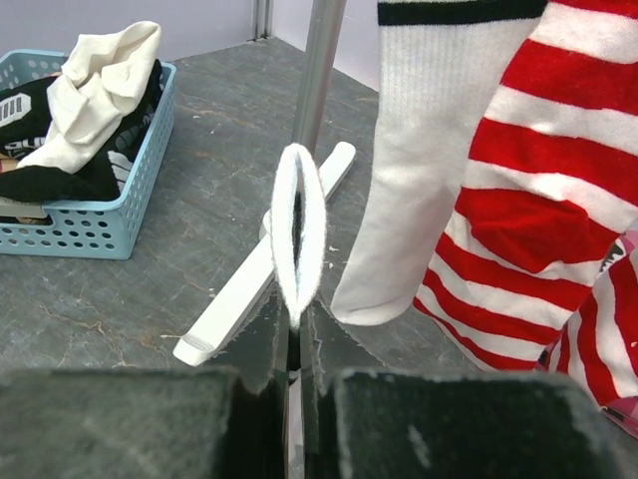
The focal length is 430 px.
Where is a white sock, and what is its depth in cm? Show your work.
Pixel: (96, 92)
Opposite edges: (58, 78), (123, 116)
Apparent size = √((123 − 58)² + (116 − 78)²) = 75 px
True size ≈ 7.5 cm
Depth = focal length × true size / apparent size = 430 × 7.5 / 75 = 43.0 cm
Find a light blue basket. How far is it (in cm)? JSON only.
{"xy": [93, 232], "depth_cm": 39.7}
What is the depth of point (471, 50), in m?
0.191
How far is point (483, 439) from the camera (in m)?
0.030
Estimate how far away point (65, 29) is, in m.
0.692
